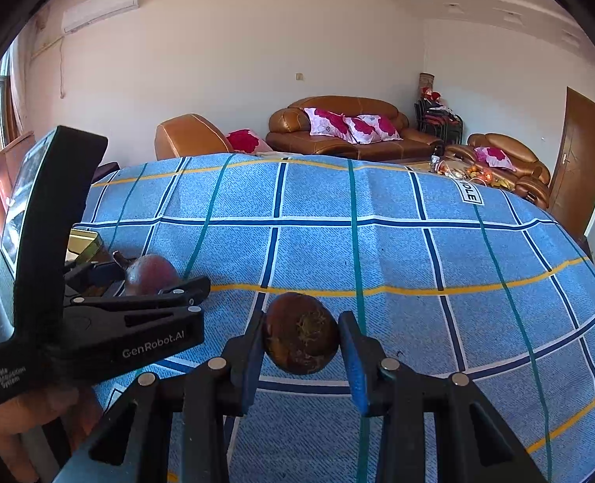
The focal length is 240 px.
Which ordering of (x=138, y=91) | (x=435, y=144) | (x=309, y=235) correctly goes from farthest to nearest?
(x=435, y=144) → (x=138, y=91) → (x=309, y=235)

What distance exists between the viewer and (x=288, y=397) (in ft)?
0.402

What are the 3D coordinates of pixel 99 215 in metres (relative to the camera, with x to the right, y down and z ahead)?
(-0.310, -0.047, 0.282)

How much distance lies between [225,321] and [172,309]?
0.222ft

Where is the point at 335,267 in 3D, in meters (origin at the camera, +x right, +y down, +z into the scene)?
(0.033, 0.022, 0.207)

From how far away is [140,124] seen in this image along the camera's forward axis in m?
1.741

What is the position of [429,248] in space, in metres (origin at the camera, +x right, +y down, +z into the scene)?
(0.126, 0.005, 0.207)

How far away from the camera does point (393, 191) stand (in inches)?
9.78

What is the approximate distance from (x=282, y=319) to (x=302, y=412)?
0.066 m

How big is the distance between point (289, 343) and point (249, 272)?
0.121 metres

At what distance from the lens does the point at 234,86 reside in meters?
2.038

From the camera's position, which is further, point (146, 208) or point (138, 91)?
point (138, 91)

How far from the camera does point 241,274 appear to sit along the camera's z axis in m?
0.209

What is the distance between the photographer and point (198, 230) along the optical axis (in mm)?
246

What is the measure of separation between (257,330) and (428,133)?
3.908 meters

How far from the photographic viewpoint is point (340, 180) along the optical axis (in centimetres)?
25.7

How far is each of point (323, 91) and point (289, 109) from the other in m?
0.644

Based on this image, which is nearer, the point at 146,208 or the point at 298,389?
the point at 298,389

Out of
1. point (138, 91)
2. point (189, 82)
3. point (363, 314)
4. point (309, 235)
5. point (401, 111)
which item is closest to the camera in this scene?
point (363, 314)

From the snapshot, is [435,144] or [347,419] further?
[435,144]

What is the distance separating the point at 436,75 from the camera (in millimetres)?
2847

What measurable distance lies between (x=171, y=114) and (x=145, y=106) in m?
0.296

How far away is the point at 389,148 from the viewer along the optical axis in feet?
7.296
